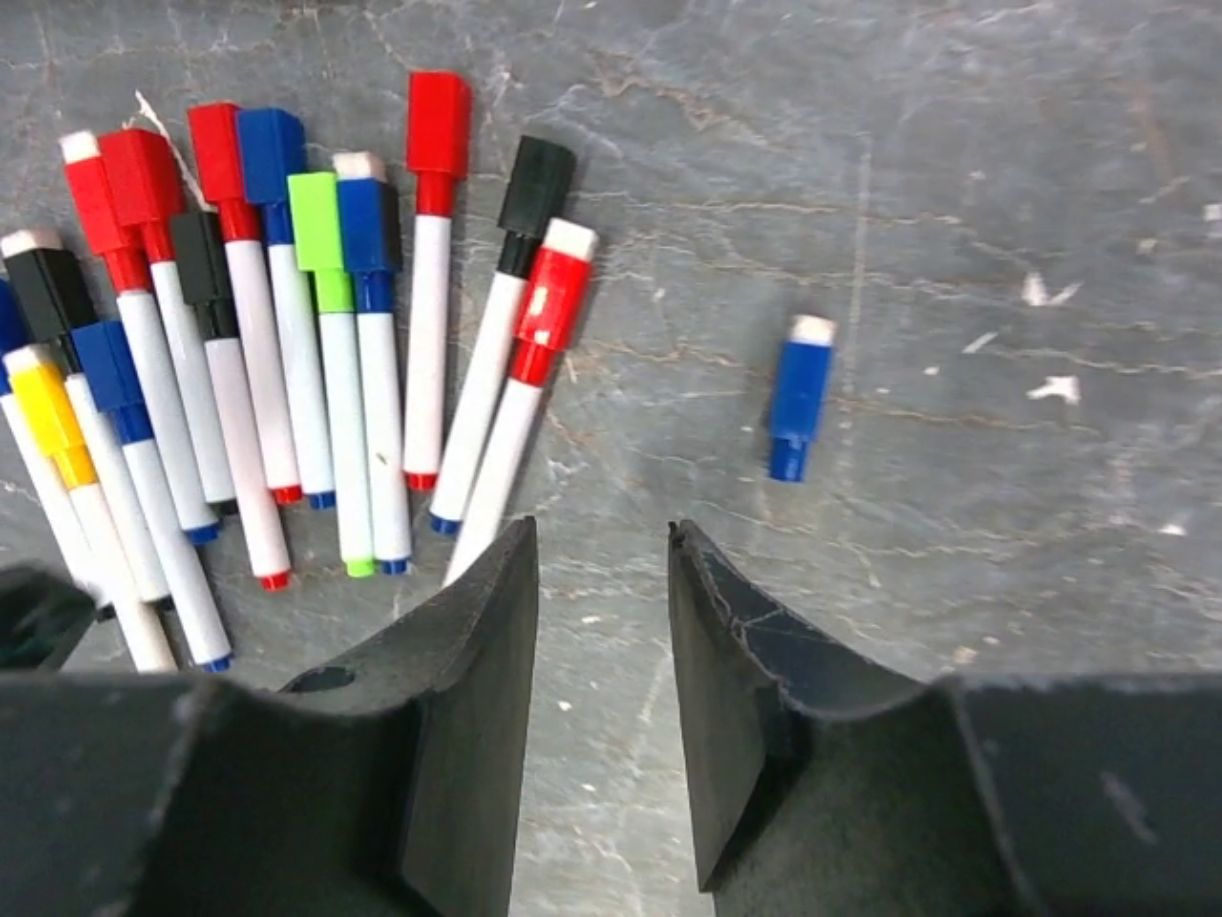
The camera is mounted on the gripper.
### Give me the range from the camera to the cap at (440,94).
7 in

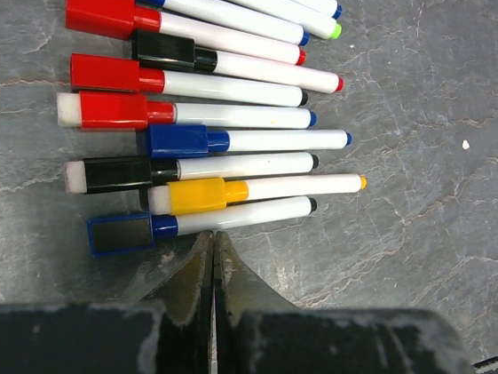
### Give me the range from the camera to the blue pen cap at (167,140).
5 in

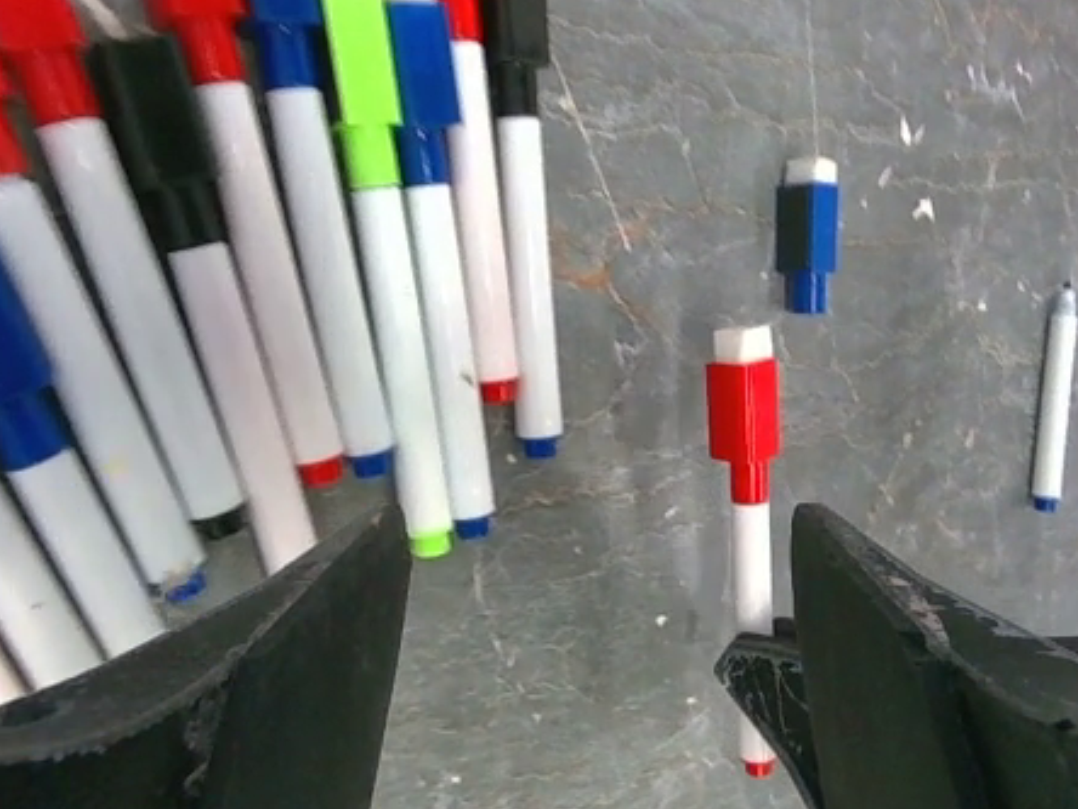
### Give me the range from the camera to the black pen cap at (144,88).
6 in

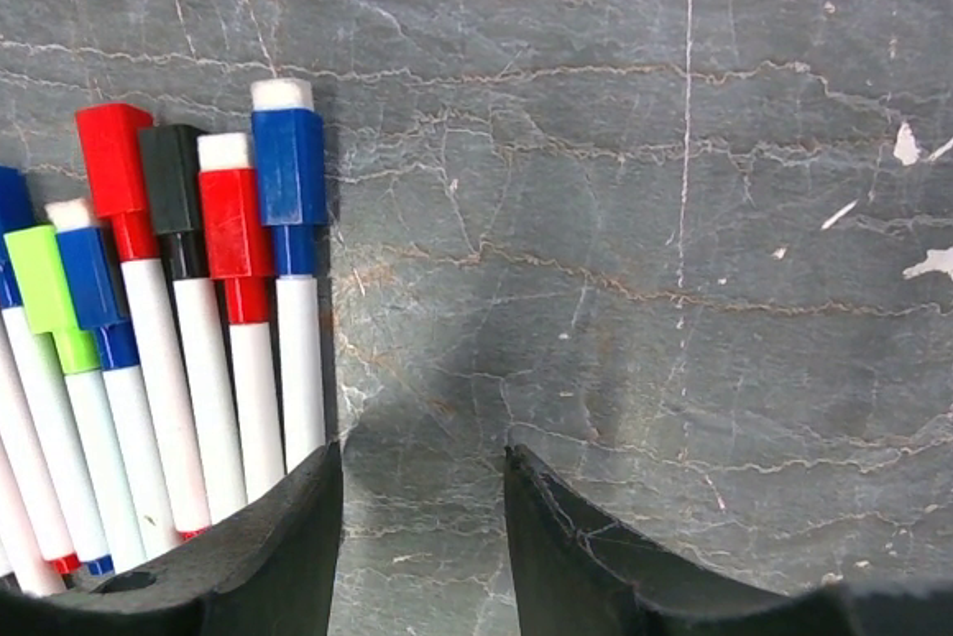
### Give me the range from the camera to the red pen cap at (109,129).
5 in

